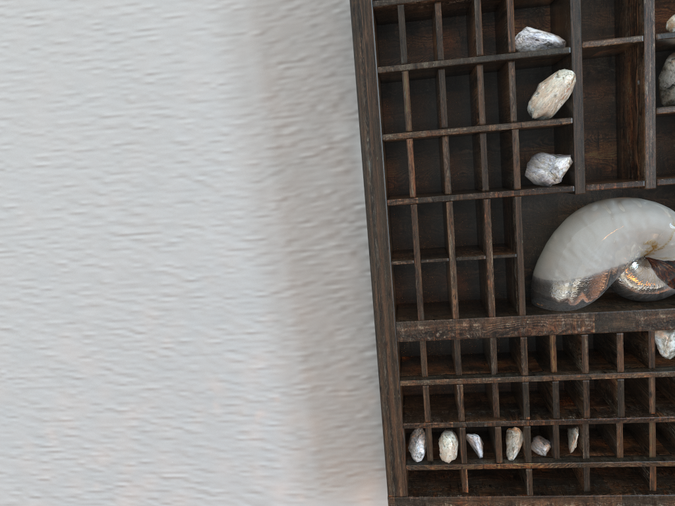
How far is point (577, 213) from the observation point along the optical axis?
40 cm

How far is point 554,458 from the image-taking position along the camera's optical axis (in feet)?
1.33

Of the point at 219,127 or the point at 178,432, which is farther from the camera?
the point at 178,432

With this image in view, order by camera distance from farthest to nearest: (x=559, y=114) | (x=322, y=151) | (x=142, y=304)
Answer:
1. (x=142, y=304)
2. (x=322, y=151)
3. (x=559, y=114)

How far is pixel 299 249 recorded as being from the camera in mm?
469

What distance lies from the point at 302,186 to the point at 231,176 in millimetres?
58

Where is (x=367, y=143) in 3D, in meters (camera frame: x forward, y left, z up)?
(0.38, -0.02, 0.07)

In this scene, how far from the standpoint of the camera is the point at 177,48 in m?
0.47

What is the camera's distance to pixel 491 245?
38cm

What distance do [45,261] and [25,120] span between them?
0.12 m

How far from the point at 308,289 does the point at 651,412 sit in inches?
10.2

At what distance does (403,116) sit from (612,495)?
30 centimetres

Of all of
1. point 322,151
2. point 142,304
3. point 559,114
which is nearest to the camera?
point 559,114

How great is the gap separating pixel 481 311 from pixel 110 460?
0.34 m

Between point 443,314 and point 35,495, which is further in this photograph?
point 35,495

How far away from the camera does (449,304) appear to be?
43 centimetres

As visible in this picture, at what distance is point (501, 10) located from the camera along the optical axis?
1.25 feet

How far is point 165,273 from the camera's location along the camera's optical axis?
0.49 metres

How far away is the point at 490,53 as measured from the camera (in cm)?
42

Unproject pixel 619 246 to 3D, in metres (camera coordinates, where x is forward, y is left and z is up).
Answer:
(0.38, -0.18, 0.00)

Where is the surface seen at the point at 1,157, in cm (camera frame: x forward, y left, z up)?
(49, 28, 8)

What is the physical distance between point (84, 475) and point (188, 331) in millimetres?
164

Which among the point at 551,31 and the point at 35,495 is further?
the point at 35,495
